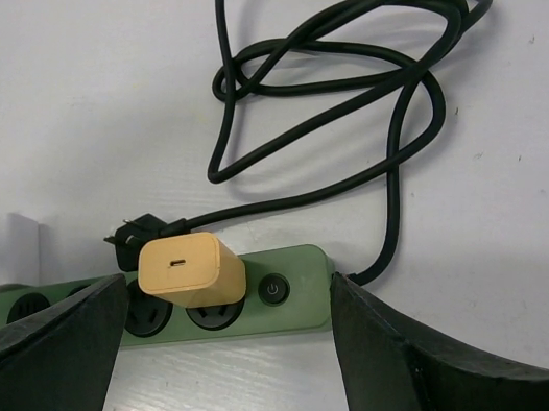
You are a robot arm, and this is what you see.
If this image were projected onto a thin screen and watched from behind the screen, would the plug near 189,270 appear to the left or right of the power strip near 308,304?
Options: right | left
right
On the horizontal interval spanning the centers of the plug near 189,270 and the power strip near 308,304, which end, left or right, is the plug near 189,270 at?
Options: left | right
left
